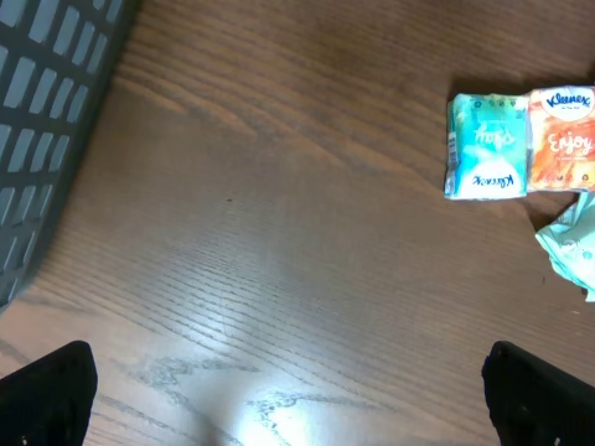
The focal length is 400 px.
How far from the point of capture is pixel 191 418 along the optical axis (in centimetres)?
34.1

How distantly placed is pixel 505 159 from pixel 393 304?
5.42 inches

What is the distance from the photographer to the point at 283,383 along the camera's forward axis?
13.28 inches

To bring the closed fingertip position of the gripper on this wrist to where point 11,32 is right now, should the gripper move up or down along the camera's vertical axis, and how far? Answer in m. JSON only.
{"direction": "up", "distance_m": 0.121}

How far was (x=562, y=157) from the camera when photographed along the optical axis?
0.286m

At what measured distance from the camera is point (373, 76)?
12.41 inches

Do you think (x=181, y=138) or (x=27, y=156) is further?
(x=181, y=138)

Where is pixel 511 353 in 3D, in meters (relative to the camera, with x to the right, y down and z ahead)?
(0.045, 0.028, 0.086)

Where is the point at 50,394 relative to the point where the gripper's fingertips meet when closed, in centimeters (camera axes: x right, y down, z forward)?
(-4.5, 0.0, -1.8)

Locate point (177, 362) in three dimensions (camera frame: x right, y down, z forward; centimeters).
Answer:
(-10.1, 11.8, 33.7)

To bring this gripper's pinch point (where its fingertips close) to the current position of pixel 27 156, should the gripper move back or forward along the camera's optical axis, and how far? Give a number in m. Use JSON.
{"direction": "forward", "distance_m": 0.138}

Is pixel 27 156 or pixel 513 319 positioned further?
pixel 513 319

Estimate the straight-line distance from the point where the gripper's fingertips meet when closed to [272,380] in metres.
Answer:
0.262

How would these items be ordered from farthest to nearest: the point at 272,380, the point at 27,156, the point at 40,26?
1. the point at 272,380
2. the point at 27,156
3. the point at 40,26

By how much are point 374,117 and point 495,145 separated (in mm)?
89

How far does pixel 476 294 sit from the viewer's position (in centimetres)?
32.9

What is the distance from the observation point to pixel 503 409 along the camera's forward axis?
8.8cm

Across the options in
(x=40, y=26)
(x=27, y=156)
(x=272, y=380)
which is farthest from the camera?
(x=272, y=380)

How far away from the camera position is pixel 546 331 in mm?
331

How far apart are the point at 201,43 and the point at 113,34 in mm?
66

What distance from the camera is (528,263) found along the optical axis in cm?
32.7

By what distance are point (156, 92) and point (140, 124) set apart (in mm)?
29

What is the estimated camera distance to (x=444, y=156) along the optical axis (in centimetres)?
32.0

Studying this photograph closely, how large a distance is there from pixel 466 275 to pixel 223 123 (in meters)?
0.231

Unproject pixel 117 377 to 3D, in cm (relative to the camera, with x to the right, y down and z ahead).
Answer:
(-15.5, 13.2, 33.8)

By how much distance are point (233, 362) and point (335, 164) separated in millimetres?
185
